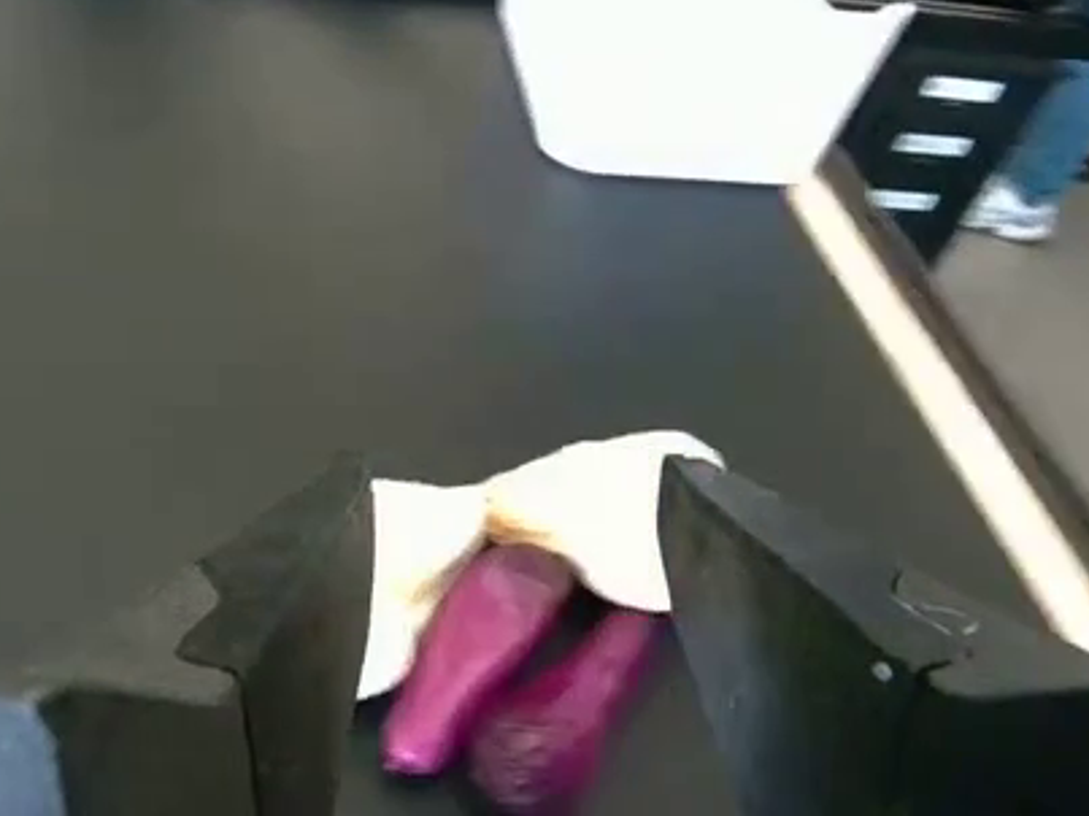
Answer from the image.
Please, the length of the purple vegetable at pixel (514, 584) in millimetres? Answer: 55 millimeters
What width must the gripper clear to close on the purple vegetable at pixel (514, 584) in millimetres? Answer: 19 millimeters
